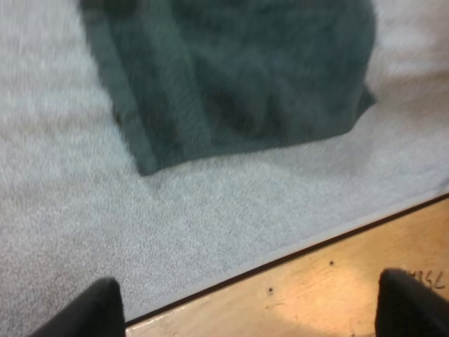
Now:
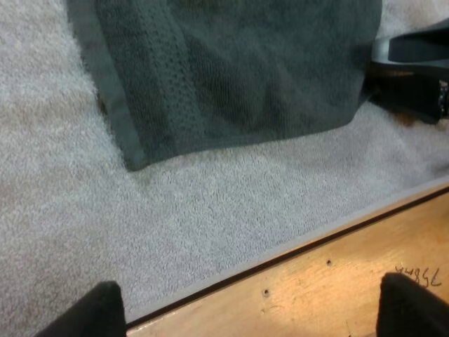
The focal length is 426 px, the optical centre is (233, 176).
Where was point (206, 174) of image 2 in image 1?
[213, 179]
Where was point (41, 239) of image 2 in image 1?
[62, 237]
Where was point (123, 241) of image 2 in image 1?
[136, 240]
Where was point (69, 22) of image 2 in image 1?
[87, 43]
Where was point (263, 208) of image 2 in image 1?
[267, 212]
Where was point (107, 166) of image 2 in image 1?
[122, 171]
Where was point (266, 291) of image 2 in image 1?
[270, 290]
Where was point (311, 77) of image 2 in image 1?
[311, 89]
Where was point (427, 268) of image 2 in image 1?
[430, 271]
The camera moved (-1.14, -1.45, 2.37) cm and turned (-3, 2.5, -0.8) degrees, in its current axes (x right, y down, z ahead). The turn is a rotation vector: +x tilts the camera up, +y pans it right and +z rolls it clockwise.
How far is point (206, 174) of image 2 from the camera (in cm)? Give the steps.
In image 1: (213, 179)
Lens distortion: small
With the camera's turn undone = (213, 179) rotated by (3, -2.5, 0.8) degrees = (194, 156)
Shift in y = 156 - 174 = -18 px
Pixels from centre = 156 - 176 = -20 px
Depth = (focal length · move down - pixels from centre · move ahead) / shift = (426 · (-1.45) - (-20) · 2.37) / (-18) = (-617.7 - (-47.4)) / (-18) = -570.3 / (-18) = 31.7 cm
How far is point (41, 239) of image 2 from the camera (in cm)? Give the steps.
In image 1: (62, 237)
Lens distortion: small
With the camera's turn undone = (62, 237) rotated by (3, -2.5, 0.8) degrees = (40, 213)
Shift in y = 213 - 239 = -26 px
Pixels from centre = 213 - 176 = 37 px
Depth = (focal length · move down - pixels from centre · move ahead) / shift = (426 · (-1.45) - 37 · 2.37) / (-26) = (-617.7 - 87.69) / (-26) = -705.39 / (-26) = 27.1 cm
